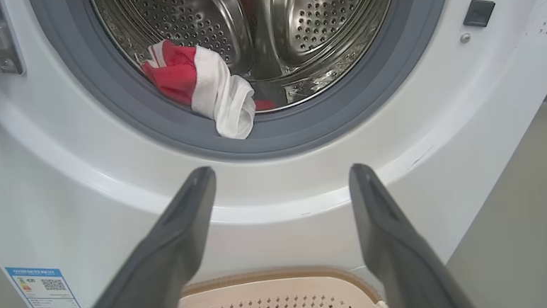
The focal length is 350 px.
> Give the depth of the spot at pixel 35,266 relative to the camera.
It's 43.3 centimetres away.
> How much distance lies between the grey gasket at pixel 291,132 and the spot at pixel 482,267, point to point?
Somewhere around 49.2 centimetres.
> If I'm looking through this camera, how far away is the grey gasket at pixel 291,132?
I'd estimate 35.1 centimetres.
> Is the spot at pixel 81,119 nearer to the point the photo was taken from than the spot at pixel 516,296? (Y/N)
Y
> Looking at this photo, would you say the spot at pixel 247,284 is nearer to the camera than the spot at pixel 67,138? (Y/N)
N
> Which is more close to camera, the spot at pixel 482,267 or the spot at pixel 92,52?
Going with the spot at pixel 92,52.
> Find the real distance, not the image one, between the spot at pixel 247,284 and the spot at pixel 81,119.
Roughly 27.2 centimetres in a straight line.
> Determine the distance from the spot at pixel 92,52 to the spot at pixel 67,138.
About 9.2 centimetres.
